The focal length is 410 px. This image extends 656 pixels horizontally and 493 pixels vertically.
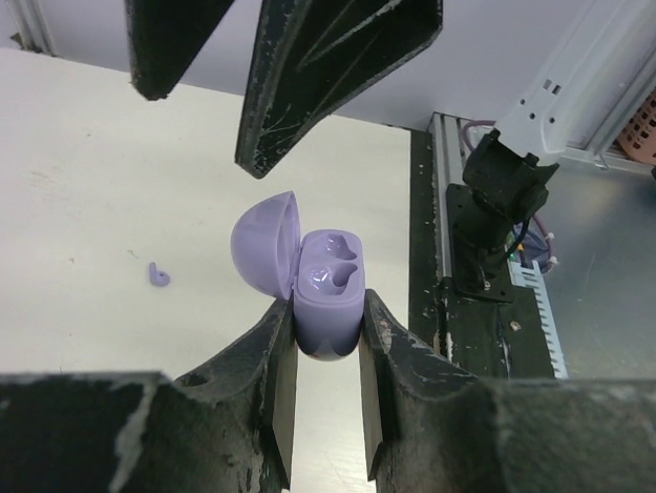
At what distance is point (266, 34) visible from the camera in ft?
0.349

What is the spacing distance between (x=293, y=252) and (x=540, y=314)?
0.428 m

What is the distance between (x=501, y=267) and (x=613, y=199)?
0.306 metres

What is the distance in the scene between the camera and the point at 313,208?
53.3 cm

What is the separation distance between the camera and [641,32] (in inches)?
12.86

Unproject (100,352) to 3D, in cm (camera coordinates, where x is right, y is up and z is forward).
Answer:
(-20.5, -9.5, 36.9)

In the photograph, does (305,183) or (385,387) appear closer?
(385,387)

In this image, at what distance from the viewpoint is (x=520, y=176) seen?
0.405 meters

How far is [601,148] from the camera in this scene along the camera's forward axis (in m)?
0.717

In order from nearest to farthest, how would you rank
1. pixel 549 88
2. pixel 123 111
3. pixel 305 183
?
pixel 549 88
pixel 305 183
pixel 123 111

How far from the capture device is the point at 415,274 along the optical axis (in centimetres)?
48.9

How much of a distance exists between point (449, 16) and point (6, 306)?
2.236 ft

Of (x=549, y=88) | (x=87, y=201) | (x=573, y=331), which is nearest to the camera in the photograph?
(x=549, y=88)

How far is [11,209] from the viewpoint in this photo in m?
0.462

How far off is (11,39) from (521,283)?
0.899 meters

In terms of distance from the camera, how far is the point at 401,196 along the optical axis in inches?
22.64

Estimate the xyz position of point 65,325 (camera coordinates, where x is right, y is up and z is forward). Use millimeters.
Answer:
(-244, -73, 381)

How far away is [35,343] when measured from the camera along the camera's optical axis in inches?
14.42

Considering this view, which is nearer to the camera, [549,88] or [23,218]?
[549,88]

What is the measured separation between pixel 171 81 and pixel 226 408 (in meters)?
0.146

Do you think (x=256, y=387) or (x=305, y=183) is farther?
(x=305, y=183)

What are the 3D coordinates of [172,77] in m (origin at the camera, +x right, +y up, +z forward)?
(-0.059, 0.065, 0.156)

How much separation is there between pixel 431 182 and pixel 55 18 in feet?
2.312
